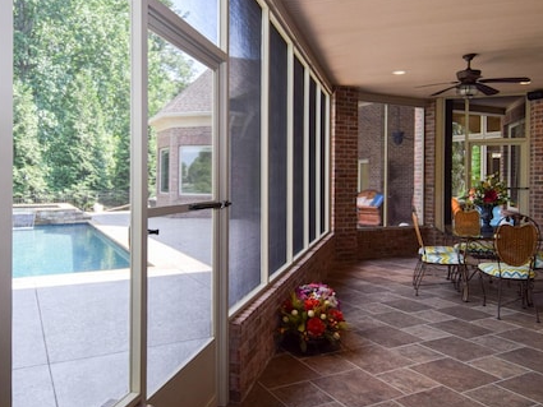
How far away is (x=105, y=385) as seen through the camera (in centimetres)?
159

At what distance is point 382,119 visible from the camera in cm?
806

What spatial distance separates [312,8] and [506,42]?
7.85 feet

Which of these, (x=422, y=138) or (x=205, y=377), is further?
(x=422, y=138)

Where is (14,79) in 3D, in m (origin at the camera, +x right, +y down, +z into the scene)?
(-0.65, -0.31, 1.13)

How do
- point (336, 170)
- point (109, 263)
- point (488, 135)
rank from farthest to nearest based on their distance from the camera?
point (488, 135) → point (336, 170) → point (109, 263)

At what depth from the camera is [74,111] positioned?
1366mm

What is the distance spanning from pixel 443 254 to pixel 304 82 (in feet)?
8.07

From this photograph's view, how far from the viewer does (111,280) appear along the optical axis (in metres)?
1.61

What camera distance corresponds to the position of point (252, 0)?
3222 mm

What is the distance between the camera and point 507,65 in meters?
6.20

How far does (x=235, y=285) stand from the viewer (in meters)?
2.91

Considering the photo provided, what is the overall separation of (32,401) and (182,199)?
1.15m

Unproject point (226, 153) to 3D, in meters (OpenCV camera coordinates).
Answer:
(-0.25, -0.28, 2.60)

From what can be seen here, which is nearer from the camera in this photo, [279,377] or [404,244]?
[279,377]

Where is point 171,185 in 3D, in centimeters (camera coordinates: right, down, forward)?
(-46, -8, 214)

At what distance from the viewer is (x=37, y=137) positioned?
4.04ft

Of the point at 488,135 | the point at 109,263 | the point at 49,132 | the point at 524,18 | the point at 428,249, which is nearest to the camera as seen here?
the point at 49,132

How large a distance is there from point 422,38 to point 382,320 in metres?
2.83

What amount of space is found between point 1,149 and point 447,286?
18.6 feet

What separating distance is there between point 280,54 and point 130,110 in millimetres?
2503

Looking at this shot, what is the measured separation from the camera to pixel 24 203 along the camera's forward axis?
120 cm

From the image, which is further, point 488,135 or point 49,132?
point 488,135
